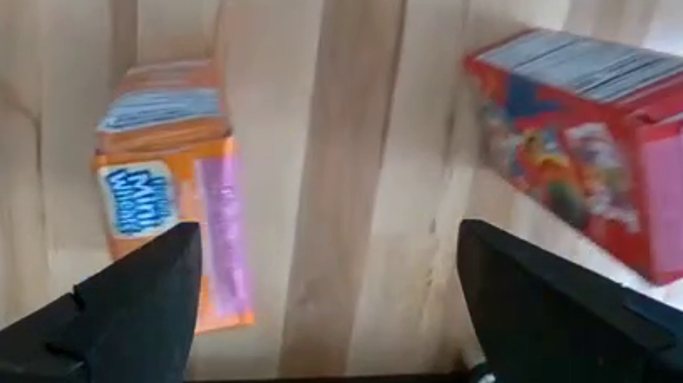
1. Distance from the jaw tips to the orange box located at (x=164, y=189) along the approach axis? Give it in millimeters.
45 millimeters
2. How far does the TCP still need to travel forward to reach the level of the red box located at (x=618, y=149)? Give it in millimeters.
84 millimeters
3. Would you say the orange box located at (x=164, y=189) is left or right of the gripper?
left
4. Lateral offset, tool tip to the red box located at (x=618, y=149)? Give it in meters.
0.108 meters right
